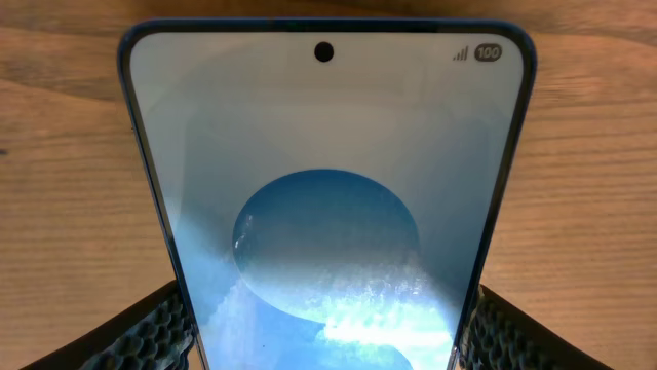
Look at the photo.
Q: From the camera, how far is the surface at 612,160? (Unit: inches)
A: 4 inches
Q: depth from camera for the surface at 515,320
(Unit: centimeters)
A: 7 centimeters
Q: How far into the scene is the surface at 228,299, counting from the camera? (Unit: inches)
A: 3 inches
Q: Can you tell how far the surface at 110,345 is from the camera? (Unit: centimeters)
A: 6 centimeters
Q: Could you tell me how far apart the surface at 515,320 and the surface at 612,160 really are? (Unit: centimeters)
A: 8 centimeters
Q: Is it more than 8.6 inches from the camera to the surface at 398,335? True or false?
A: false
